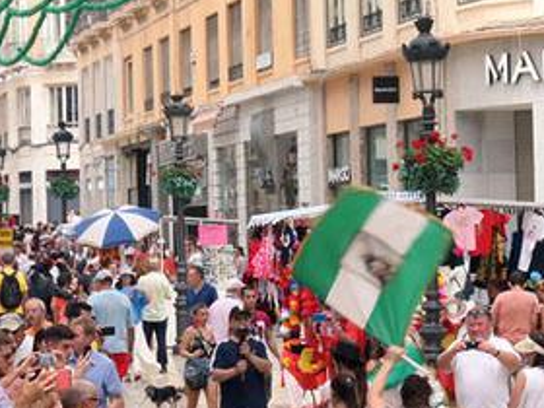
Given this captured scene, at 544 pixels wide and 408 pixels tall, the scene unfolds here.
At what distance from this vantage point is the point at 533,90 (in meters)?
31.0

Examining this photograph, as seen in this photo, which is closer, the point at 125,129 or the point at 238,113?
the point at 238,113

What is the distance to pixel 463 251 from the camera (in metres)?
23.0

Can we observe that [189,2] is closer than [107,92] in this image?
Yes

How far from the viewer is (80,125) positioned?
66970 millimetres

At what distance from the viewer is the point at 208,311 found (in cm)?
2184

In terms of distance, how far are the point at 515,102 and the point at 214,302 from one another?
906 cm

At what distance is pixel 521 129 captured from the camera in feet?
110

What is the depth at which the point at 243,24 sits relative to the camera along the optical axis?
1759 inches

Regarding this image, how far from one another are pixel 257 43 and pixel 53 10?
896 inches

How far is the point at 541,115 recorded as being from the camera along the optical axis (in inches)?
1215

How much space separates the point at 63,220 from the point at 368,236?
214ft

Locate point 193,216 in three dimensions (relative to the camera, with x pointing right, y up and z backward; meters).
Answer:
(-2.05, -0.33, -53.11)

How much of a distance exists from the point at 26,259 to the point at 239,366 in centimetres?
2836

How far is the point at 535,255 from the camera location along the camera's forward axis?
957 inches

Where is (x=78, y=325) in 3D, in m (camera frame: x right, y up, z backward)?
(-1.51, -0.95, -15.93)

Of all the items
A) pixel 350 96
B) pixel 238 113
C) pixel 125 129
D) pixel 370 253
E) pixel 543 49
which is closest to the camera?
pixel 370 253

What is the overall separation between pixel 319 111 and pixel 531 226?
52.9ft

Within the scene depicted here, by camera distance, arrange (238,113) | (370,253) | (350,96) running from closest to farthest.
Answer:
(370,253), (350,96), (238,113)

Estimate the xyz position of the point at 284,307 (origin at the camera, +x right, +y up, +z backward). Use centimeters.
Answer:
(15, -126, -2478)

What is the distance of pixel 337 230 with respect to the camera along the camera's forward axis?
832 centimetres

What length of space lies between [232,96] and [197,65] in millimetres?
4002

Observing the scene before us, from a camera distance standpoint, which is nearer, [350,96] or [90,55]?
[350,96]
